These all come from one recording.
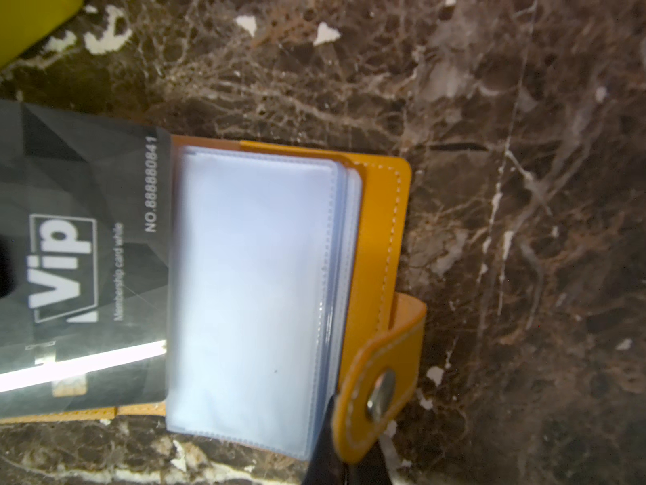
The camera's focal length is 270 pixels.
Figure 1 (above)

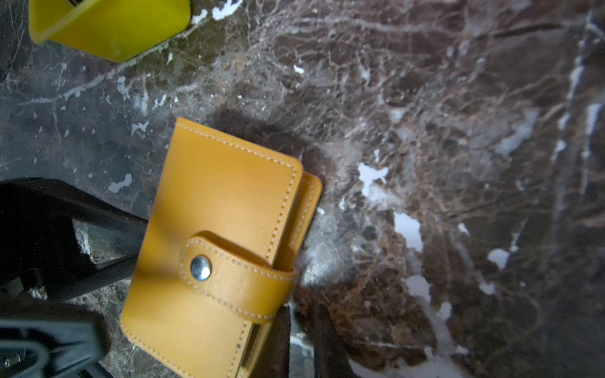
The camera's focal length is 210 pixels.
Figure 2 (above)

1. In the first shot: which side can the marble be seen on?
right
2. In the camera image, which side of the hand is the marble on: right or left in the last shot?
right
